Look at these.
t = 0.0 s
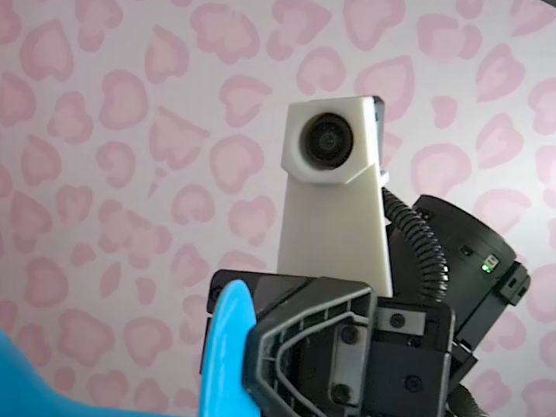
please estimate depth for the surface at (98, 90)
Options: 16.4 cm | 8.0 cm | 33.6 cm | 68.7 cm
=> 68.7 cm
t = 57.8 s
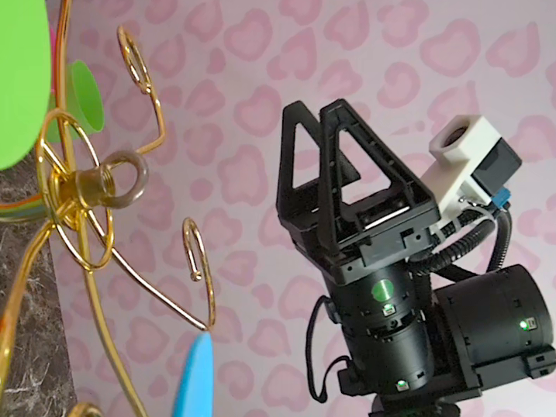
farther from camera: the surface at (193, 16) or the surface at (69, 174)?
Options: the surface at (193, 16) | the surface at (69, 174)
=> the surface at (193, 16)
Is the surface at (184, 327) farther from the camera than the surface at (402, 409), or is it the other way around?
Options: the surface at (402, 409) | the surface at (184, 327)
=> the surface at (184, 327)
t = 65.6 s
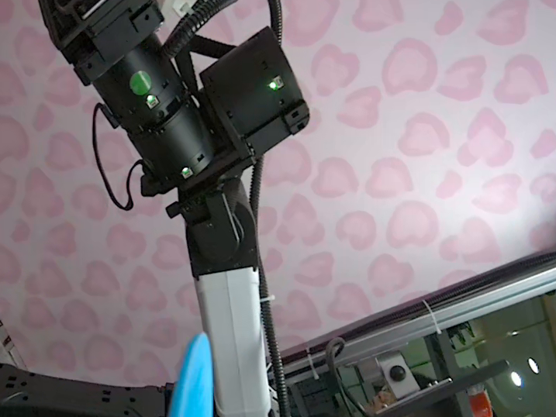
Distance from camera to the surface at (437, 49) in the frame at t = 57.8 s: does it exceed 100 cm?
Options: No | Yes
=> No
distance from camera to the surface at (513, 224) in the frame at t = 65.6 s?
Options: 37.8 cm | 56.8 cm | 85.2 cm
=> 85.2 cm
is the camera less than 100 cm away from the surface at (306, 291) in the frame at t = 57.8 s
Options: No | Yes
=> Yes
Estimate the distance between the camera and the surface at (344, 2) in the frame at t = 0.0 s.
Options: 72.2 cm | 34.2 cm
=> 72.2 cm
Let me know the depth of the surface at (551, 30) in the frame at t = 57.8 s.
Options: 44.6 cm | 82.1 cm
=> 82.1 cm
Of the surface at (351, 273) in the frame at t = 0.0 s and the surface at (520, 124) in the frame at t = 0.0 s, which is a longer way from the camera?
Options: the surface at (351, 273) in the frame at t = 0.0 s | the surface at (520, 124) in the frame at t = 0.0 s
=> the surface at (520, 124) in the frame at t = 0.0 s
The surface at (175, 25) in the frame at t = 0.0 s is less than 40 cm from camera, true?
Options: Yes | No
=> No
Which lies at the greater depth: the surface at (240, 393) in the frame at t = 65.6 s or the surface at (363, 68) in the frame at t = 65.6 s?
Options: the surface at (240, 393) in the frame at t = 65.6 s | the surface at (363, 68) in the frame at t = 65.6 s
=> the surface at (363, 68) in the frame at t = 65.6 s
